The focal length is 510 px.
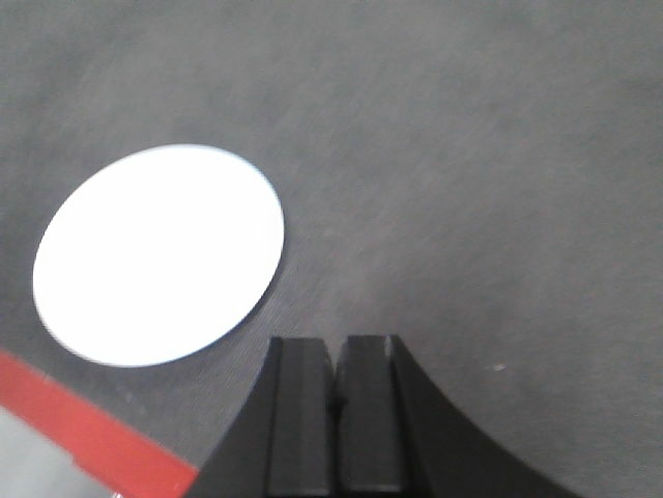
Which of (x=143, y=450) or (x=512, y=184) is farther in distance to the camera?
(x=512, y=184)

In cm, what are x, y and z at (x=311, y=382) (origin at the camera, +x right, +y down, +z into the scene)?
(-0.4, 2.9, 9.8)

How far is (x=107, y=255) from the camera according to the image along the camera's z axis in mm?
401

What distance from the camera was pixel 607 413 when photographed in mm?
319

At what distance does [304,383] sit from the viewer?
0.320 ft

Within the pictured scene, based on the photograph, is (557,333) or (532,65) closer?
(557,333)

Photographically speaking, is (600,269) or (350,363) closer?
(350,363)

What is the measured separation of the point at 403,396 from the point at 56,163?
0.460 metres

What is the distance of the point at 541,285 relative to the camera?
0.366 metres

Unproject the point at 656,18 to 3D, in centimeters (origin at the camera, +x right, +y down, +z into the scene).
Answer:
(31.9, -20.9, 50.4)

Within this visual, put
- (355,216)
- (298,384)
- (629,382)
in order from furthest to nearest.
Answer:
1. (355,216)
2. (629,382)
3. (298,384)

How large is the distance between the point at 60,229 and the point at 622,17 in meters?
0.553

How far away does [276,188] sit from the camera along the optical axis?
42.7 cm

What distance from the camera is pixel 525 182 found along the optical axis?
0.411m

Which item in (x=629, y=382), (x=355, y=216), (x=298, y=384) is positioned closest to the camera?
(x=298, y=384)

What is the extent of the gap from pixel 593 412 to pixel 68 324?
1.157ft

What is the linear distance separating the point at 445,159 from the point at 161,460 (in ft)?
1.002

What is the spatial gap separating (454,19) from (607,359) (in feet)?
1.172

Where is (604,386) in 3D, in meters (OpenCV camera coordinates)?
(0.174, 0.098, 0.327)

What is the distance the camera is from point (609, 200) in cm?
39.7

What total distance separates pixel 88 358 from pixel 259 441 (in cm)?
31.2

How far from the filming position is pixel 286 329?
0.362m

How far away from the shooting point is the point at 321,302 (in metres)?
0.370
